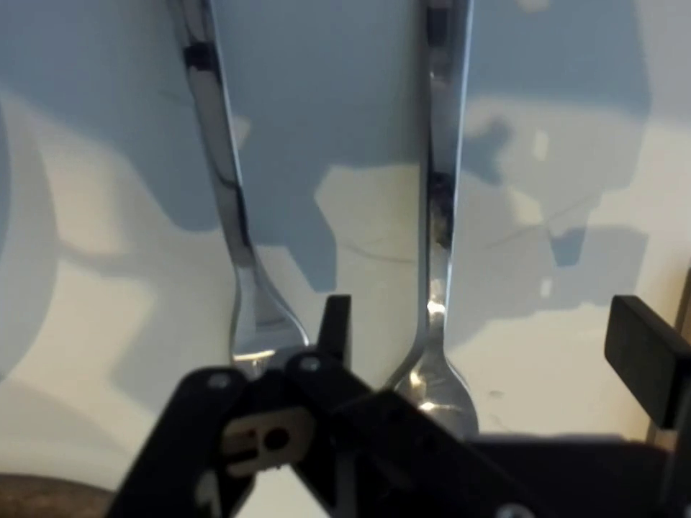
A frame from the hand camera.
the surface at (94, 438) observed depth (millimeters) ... 198
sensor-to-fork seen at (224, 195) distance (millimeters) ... 158
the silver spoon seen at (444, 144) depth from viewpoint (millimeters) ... 158
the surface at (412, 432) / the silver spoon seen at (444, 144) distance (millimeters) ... 96
